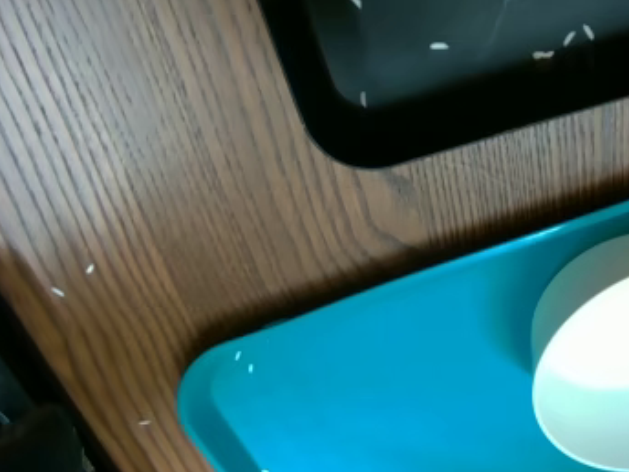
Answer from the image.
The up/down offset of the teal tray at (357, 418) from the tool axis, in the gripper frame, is 17 centimetres down.
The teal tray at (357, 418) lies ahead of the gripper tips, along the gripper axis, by 18 centimetres.
